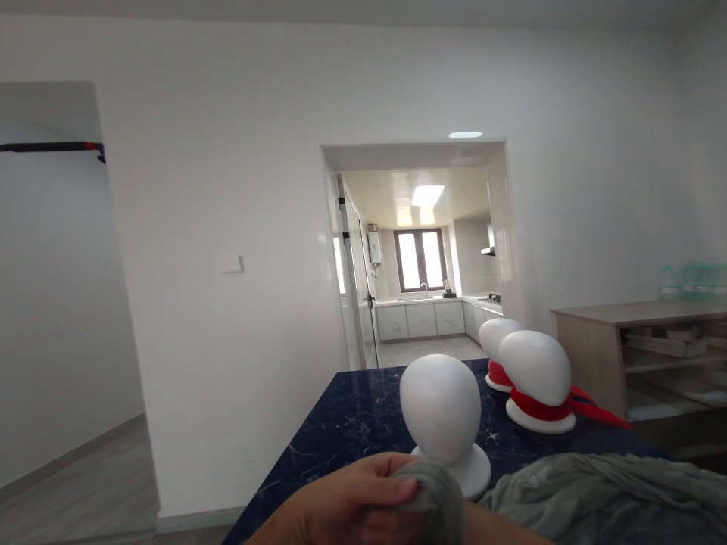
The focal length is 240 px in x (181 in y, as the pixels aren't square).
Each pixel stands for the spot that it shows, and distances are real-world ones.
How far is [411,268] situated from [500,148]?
3640mm

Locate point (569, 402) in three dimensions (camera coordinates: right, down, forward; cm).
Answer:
(53.4, 45.3, 50.4)

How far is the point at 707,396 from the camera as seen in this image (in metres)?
0.67

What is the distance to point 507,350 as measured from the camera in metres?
0.56

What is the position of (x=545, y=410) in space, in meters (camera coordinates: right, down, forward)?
(0.450, 0.461, 0.494)

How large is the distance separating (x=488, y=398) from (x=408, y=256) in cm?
415.5

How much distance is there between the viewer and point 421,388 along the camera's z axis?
0.42 metres

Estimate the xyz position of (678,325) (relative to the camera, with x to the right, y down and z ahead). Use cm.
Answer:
(133.6, 30.0, 73.4)

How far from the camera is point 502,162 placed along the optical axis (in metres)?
1.06

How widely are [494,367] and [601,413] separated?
30.9 centimetres

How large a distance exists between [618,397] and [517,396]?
57.7 cm

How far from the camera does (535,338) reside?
51.5 centimetres

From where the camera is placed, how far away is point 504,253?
1.16 meters

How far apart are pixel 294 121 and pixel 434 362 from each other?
4.526 ft

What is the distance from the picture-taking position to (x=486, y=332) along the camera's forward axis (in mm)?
725

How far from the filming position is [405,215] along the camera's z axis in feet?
14.03

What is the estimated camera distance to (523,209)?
99.1cm

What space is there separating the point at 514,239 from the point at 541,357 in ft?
2.55
